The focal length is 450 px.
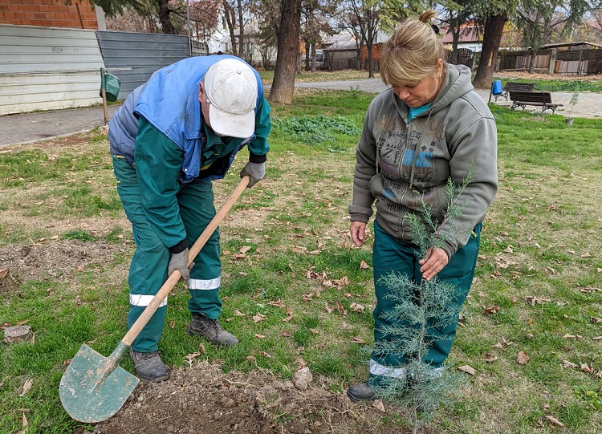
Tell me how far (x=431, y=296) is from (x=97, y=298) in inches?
110

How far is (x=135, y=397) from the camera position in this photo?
2.70 metres

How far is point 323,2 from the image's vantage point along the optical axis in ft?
86.9

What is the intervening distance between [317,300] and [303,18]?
33811mm

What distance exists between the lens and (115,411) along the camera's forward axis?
2465 mm

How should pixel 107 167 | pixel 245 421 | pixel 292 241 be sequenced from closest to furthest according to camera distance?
pixel 245 421 → pixel 292 241 → pixel 107 167

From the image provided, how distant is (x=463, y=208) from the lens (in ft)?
6.69

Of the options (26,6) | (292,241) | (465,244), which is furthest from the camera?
(26,6)

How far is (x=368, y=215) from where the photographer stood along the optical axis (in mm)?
2684

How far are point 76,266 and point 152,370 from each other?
73.1 inches

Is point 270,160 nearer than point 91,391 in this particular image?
No

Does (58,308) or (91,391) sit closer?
(91,391)

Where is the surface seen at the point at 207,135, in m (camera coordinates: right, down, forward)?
(-0.49, -0.43, 2.39)

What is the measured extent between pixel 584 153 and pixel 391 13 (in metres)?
5.47

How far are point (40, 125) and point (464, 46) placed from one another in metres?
47.8

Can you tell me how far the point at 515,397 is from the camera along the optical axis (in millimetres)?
2826

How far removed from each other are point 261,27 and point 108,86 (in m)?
29.6

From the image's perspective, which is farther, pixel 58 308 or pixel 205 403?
pixel 58 308

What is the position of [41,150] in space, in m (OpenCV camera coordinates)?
(-4.87, -1.25, 8.48)

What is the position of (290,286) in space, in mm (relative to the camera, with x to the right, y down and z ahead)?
(-91, 634, 4102)

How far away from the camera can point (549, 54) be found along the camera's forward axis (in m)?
34.8

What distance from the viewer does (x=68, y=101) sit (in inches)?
554

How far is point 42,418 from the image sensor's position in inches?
101
